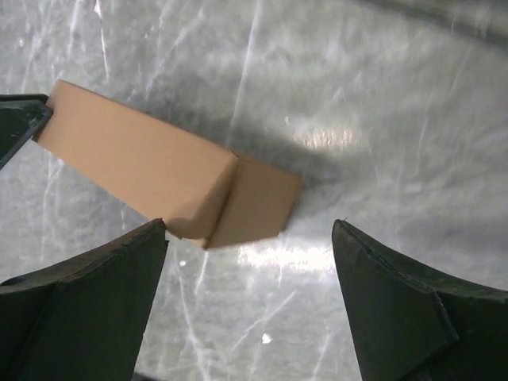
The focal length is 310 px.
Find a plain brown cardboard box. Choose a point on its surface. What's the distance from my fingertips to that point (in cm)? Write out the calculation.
Where the fingertips would meet: at (248, 227), depth ≈ 14.9 cm
Plain brown cardboard box: at (217, 198), depth ≈ 15.1 cm
Ahead = object depth − fingertip depth = 15.1 − 14.9 = 0.2 cm
Right of the fingertips ≈ -1.5 cm
Down from the fingertips ≈ -1.4 cm
Total distance = √(ahead² + right² + down²) = √(0.2² + (-1.5)² + (-1.4)²) = 2.1 cm
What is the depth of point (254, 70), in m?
0.249
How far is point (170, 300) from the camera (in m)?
0.319
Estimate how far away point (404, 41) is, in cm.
19.4
